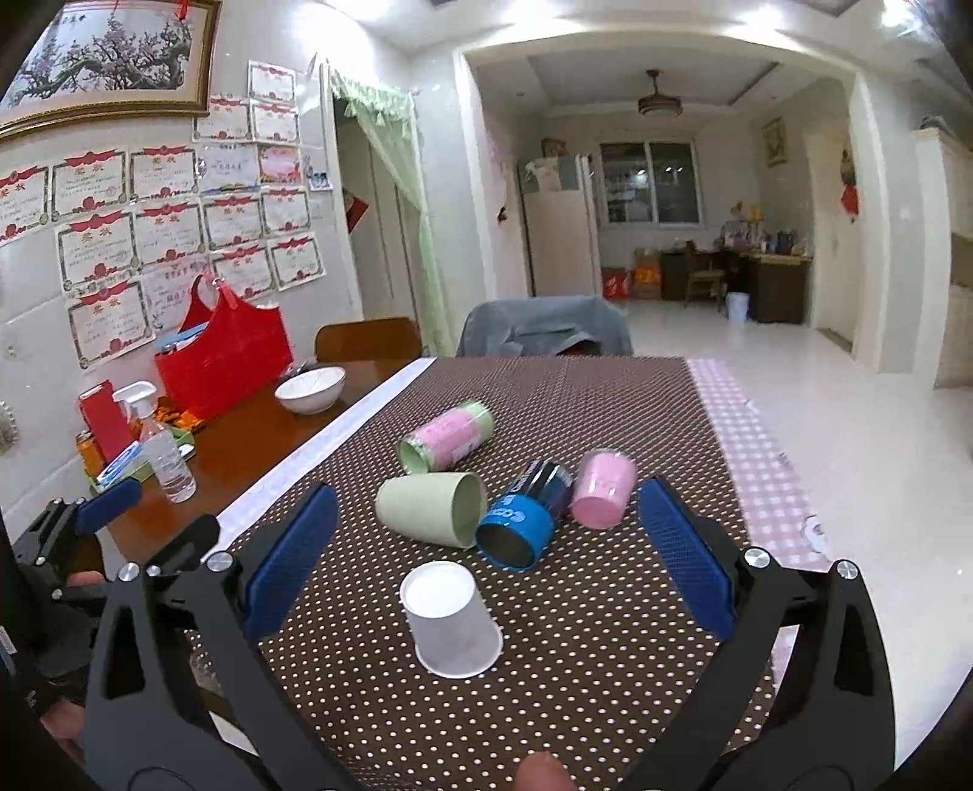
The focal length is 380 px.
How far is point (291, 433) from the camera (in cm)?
66.3
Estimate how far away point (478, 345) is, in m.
1.14
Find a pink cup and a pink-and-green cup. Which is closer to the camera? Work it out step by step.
Pink cup: at (601, 496), depth ~ 34.2 cm
Pink-and-green cup: at (447, 435), depth ~ 48.4 cm
Depths: 34.2 < 48.4
Closer: pink cup
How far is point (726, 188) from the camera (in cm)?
365.3
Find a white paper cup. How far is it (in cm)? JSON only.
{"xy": [452, 620], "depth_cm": 20.7}
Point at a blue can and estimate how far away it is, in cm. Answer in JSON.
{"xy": [522, 522], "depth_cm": 31.4}
